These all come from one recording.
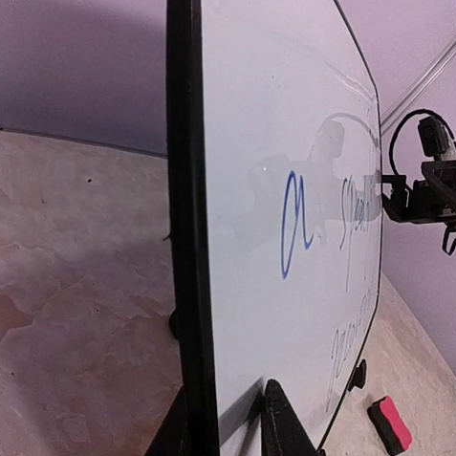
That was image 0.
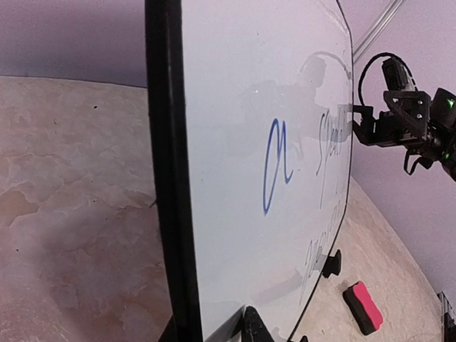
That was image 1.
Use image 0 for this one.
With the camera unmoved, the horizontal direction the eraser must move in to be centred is left.
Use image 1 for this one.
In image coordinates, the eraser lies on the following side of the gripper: right.
